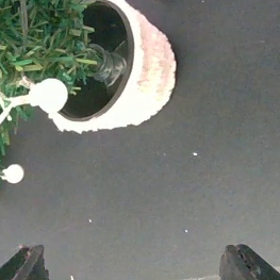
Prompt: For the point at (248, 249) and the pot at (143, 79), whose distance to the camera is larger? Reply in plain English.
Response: I'd go with the pot at (143, 79).

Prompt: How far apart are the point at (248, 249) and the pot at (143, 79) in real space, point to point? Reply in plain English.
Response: 22.1 cm

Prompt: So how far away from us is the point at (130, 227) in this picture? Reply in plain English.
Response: I'd estimate 36.9 cm.

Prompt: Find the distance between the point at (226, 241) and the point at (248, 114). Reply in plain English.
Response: My estimate is 9.5 cm.

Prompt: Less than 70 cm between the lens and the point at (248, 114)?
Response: yep

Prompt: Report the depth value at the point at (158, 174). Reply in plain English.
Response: 35.4 cm from the camera.

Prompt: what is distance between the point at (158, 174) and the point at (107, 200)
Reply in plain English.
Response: Estimated: 6.3 cm.

